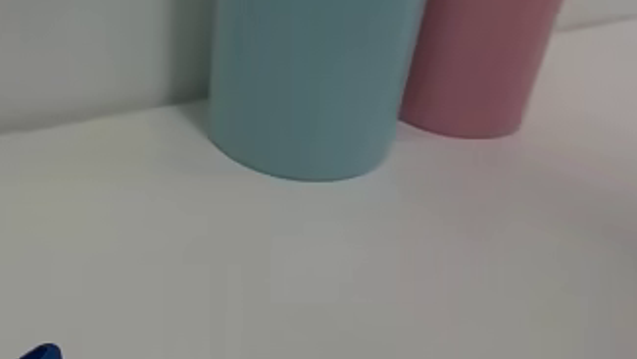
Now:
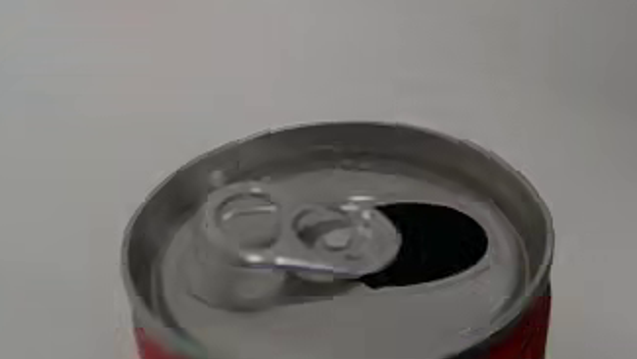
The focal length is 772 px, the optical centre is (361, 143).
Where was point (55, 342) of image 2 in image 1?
out of view
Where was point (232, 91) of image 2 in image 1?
out of view
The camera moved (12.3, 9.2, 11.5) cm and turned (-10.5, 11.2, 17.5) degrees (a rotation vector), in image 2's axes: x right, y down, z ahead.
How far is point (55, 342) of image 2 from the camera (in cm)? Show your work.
Same point in image 1: out of view, so can't triangulate
Depth: about 20.4 cm
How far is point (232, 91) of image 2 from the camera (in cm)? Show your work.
Same point in image 1: out of view, so can't triangulate
Depth: about 29.8 cm
